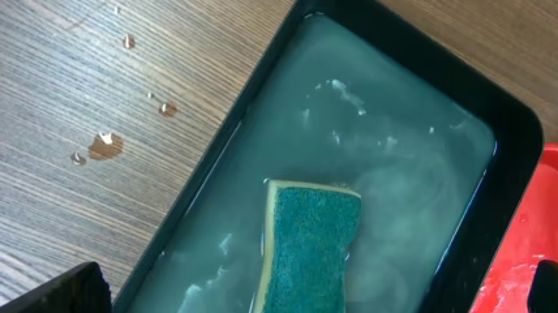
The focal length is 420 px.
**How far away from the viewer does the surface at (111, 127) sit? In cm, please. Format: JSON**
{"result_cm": 26.6}

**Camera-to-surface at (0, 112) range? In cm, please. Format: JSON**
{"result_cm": 25.7}

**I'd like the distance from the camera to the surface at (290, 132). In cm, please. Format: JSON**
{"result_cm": 27.8}

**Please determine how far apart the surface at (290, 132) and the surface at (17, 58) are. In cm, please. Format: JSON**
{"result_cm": 16.7}

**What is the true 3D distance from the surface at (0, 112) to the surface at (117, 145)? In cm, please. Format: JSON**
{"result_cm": 6.6}

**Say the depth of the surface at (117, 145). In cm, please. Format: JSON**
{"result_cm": 26.6}

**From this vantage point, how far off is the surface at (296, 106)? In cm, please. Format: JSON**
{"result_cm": 27.9}

